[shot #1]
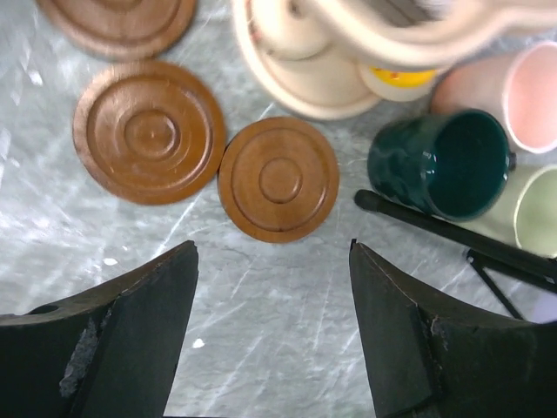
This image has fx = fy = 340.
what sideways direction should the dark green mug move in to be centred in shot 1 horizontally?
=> Left.
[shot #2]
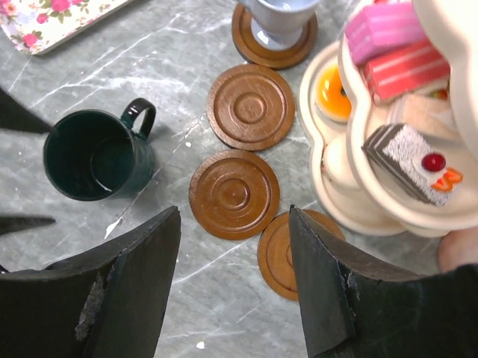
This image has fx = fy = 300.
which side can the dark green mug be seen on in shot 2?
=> Left.
